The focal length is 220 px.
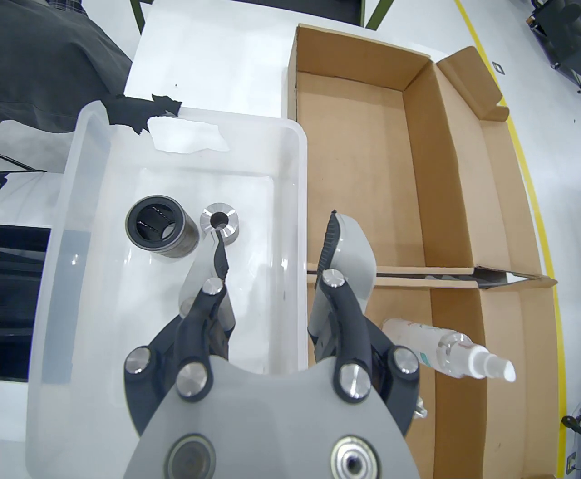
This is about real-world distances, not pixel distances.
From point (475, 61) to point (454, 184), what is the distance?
0.725ft

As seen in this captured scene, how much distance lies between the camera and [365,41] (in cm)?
28.5

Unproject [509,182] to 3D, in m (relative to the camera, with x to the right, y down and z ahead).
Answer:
(0.424, -0.091, 0.374)

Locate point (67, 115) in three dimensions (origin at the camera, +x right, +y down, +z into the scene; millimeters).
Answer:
(-379, -202, 351)

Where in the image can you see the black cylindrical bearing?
(161, 232)

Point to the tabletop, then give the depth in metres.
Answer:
(204, 67), 0.312 metres

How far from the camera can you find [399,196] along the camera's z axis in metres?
0.317

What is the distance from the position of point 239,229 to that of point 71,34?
39.8 cm

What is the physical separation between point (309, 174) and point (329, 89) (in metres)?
0.156

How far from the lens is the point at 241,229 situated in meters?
0.272

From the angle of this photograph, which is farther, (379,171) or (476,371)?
(379,171)

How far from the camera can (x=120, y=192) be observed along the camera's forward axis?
255 mm

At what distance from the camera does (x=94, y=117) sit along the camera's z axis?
17.8 centimetres

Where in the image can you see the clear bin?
(297, 149)

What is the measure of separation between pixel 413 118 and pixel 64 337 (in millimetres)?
501

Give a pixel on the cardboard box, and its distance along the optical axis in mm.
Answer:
[363,182], 312 mm

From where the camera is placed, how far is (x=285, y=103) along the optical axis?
32.2 centimetres

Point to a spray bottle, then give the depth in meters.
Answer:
[436,346], 0.189 meters

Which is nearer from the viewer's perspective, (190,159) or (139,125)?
(139,125)

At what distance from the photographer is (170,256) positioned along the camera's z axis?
240 mm

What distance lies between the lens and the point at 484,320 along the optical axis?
0.743 ft

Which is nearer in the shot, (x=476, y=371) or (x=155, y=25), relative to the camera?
(x=476, y=371)
